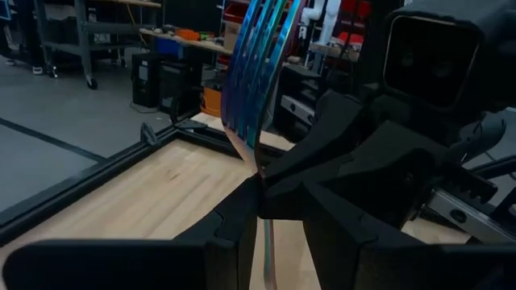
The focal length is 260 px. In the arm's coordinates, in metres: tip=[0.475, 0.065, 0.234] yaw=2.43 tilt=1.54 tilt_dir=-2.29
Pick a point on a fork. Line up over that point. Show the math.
Fork: pixel (255, 67)
Where the gripper would land: (283, 193)
Error right in the picture ≈ -0.021 m
Error up in the picture ≈ 0.003 m
Picture right, in the arm's axes = (cos(yaw), sin(yaw)) = (cos(2.43), sin(2.43)) = (-0.757, 0.653)
Picture up, in the arm's axes = (-sin(yaw), cos(yaw)) = (-0.653, -0.757)
Move = error right × picture right + error up × picture up = -0.021 × (-0.757, 0.653) + 0.003 × (-0.653, -0.757) = (0.014, -0.016) m
Target = tip + move = (0.475, 0.065) + (0.014, -0.016) = (0.489, 0.049) m
Distance to move = √(0.014² + (-0.016)²) = 0.021 m
Lined up already (within 0.02 m)? 0.021 ≥ 0.02, so no
